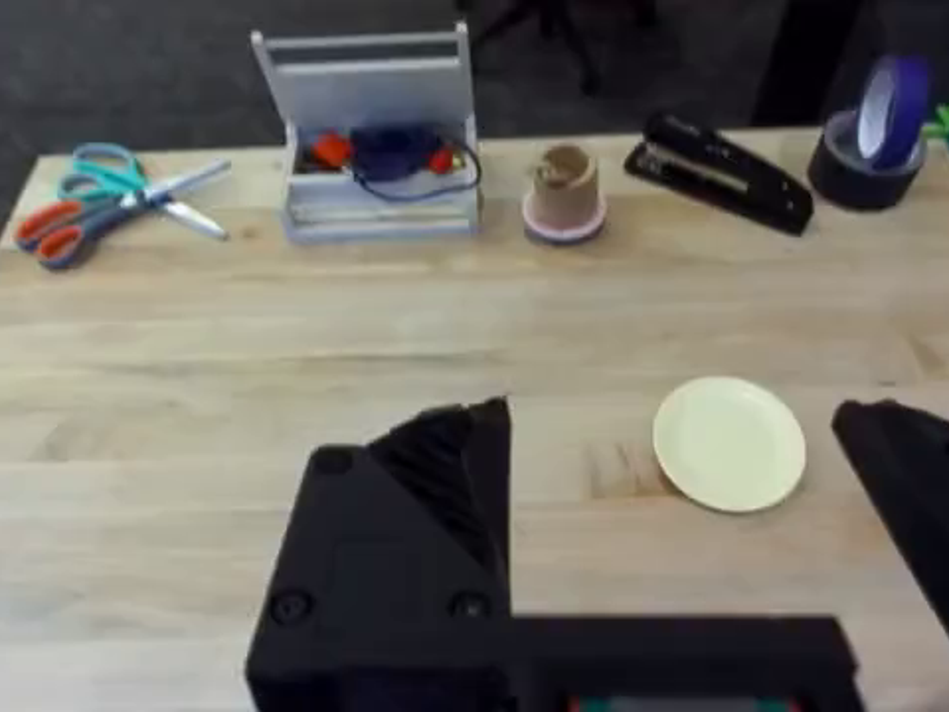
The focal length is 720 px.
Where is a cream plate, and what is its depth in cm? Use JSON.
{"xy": [732, 445], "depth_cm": 55.7}
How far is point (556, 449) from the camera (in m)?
0.563
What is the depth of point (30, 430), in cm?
58.6
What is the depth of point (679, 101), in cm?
202.6
